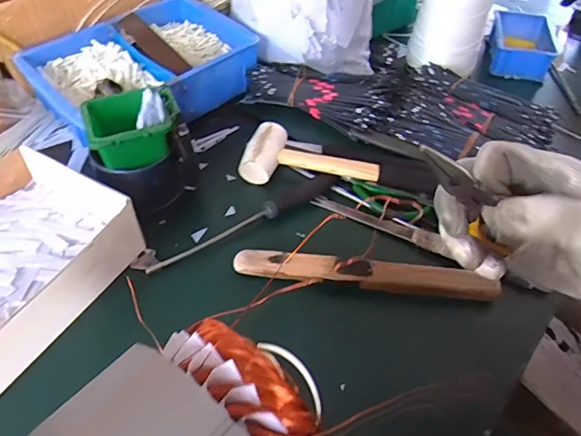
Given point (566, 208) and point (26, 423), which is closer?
point (566, 208)

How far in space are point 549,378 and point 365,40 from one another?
64.5 centimetres

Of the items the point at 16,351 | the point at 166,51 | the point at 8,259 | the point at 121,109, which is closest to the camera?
the point at 16,351

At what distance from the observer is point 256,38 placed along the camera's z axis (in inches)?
26.70

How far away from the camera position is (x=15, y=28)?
25.79 inches

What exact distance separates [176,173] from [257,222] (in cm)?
12.4

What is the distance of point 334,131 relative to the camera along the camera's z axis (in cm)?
67.7

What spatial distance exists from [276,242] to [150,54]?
1.071 feet

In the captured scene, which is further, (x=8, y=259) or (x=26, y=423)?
(x=8, y=259)

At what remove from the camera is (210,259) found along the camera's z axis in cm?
52.9

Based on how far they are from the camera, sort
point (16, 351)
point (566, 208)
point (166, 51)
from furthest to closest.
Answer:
point (166, 51)
point (16, 351)
point (566, 208)

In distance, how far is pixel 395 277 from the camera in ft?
1.643

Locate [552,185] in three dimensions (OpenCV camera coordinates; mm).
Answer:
(145, -18, 262)

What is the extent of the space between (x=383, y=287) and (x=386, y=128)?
0.260 metres

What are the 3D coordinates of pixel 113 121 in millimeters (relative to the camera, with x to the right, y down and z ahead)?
(-202, -111, 532)

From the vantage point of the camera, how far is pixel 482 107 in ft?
2.266

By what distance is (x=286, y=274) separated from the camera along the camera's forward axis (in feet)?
1.657

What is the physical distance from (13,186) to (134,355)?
1.305 feet

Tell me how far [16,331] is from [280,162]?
347mm

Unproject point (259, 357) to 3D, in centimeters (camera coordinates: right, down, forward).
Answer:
(-1.7, 7.9, 27.1)

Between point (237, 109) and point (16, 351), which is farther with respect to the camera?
point (237, 109)

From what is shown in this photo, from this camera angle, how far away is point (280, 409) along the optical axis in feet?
0.841

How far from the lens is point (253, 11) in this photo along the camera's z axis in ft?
2.261
